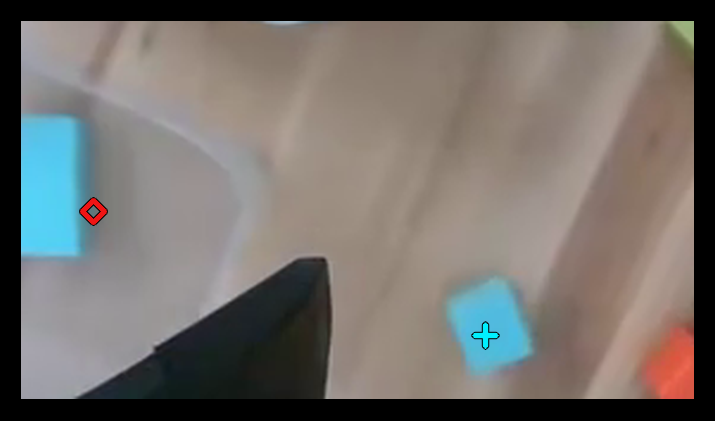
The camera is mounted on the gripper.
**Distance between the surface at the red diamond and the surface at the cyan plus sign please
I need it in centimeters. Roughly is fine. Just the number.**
19

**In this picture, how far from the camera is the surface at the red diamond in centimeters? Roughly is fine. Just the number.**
37

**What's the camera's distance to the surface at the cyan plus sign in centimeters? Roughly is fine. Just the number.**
33

